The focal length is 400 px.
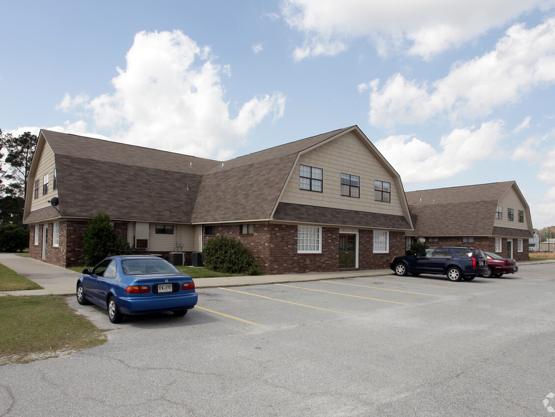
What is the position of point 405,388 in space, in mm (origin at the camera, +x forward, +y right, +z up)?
(4938, 1591, -2240)

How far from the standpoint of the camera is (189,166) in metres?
29.1

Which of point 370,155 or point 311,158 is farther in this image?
point 370,155

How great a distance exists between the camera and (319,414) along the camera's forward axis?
4.18 m

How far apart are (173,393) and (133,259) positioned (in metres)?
5.24

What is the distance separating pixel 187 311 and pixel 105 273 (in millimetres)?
2171

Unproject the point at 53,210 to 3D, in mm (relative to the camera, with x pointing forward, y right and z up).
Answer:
(21750, -12346, -121)

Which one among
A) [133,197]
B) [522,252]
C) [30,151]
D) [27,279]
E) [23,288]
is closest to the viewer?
[23,288]

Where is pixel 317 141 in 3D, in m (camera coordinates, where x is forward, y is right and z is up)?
(22.21, 2.27, 3.75)

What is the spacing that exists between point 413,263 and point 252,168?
33.9 feet

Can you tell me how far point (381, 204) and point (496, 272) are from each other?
758cm

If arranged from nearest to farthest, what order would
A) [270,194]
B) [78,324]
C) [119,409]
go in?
[119,409] < [78,324] < [270,194]

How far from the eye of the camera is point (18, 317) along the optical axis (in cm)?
839

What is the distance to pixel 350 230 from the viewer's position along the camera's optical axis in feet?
77.7

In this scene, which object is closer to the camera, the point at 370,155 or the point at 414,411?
the point at 414,411

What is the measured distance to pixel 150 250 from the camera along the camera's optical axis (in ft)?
76.6

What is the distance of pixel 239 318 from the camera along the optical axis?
9.14 metres

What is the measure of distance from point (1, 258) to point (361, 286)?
85.5ft

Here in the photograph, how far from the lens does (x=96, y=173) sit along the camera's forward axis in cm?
2270

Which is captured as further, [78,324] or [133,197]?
[133,197]

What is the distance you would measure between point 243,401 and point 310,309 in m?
6.25

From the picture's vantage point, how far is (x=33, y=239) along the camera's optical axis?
95.6 ft

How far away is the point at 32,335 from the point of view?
7103mm
